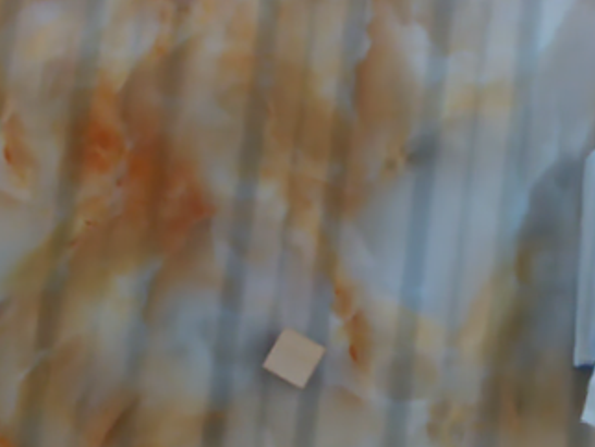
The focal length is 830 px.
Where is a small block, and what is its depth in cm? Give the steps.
Position in the image: (292, 359)
Opposite edges: (283, 377), (306, 337)
Size in pixels = √((306 − 283)² + (377 − 337)²) = 46 px
Physical size ≈ 2.0 cm
Distance = focal length × physical size ÷ size in pixels = 830 × 2.0 ÷ 46 = 36.1 cm
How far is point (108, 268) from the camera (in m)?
0.377
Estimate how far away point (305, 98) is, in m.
0.385
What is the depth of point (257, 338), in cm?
37.4
